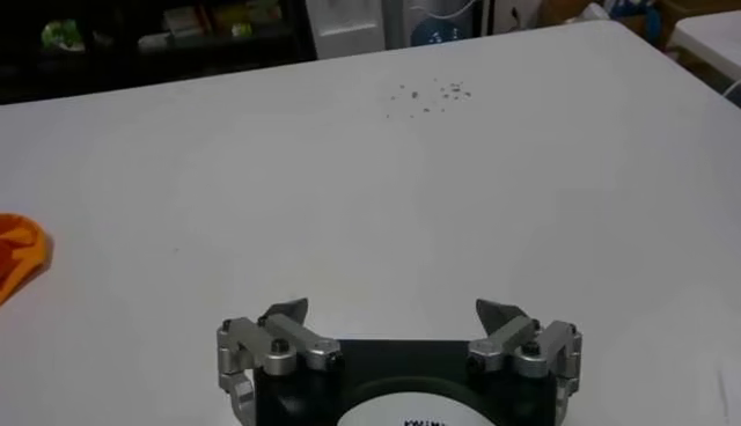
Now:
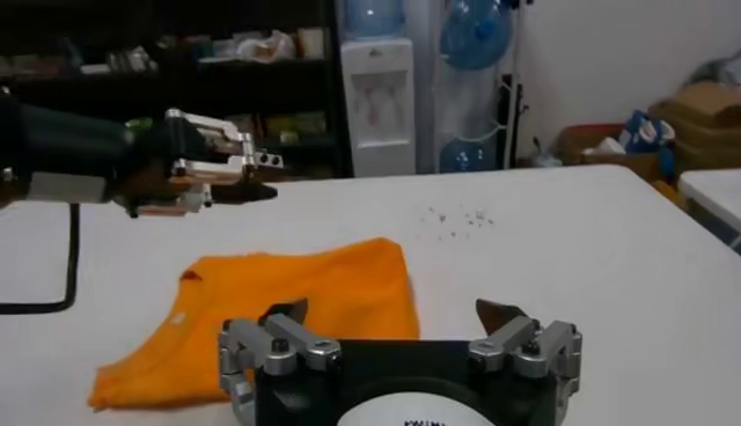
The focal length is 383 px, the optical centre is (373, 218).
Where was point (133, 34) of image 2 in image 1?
out of view
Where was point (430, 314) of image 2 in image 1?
[406, 196]
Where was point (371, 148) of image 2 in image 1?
[334, 35]
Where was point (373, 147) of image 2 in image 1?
[337, 34]
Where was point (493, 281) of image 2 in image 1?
[472, 157]
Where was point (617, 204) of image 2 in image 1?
[605, 62]
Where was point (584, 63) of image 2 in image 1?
out of view
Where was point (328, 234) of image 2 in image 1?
[289, 124]
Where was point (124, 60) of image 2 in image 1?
out of view
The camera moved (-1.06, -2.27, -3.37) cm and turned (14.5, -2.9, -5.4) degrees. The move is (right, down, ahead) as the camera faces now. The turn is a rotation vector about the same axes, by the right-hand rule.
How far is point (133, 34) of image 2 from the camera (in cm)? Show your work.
Same point in image 1: out of view, so can't triangulate
Depth ≈ 139.2 cm
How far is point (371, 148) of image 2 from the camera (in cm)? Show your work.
Same point in image 1: (334, 35)
Lens distortion: small
With the camera's turn undone = (334, 35) rotated by (-14.5, 2.9, 5.4) degrees = (368, 142)
Parallax in y = 142 - 148 = -6 px, too small to triangulate
Depth ≈ 170.7 cm
